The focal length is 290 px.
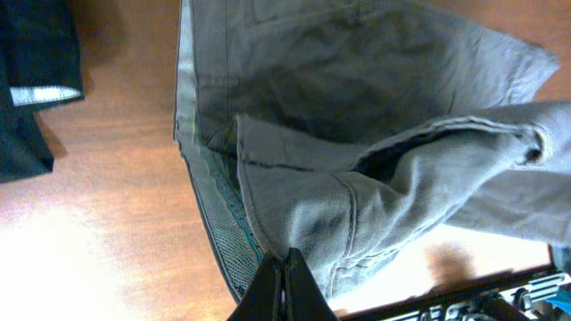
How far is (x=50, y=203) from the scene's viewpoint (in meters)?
0.301

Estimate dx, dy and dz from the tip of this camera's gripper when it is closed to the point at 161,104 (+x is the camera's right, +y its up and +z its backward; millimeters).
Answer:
(-130, 93, -209)

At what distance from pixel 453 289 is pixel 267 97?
49.7cm

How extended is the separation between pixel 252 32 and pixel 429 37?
0.230 meters

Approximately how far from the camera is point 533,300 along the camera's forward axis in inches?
22.27

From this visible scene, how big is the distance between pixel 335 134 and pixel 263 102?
98mm

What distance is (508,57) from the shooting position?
0.410 metres

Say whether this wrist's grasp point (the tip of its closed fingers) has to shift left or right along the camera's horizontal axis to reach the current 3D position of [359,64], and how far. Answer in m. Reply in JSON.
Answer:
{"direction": "right", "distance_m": 0.092}

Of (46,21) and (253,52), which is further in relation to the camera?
(253,52)

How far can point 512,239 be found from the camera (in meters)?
0.538

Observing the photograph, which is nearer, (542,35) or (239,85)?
(239,85)

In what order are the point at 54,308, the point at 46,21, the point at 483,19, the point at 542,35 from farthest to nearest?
the point at 542,35, the point at 483,19, the point at 54,308, the point at 46,21

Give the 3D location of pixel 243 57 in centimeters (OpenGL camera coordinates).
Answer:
(-4.7, 11.4, -31.7)

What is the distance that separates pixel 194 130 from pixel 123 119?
0.071m

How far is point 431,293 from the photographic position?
51.8 centimetres

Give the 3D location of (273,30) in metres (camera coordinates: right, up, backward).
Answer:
(-0.014, 0.144, -0.318)

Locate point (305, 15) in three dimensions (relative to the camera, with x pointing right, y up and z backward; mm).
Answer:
(22, 163, -322)

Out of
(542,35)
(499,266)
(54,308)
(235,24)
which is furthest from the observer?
(499,266)

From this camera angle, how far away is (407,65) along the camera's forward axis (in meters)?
0.372

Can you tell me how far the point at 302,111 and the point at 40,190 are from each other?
291 mm

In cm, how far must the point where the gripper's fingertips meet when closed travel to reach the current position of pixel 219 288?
33.7

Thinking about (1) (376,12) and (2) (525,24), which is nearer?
(1) (376,12)

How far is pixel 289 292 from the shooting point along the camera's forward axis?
0.216ft

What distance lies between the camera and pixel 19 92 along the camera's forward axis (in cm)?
23.6

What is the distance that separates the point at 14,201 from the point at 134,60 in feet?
0.618

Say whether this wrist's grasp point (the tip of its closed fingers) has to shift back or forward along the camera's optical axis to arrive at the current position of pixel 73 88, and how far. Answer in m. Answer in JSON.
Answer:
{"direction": "forward", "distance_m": 0.148}

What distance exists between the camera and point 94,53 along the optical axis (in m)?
0.275
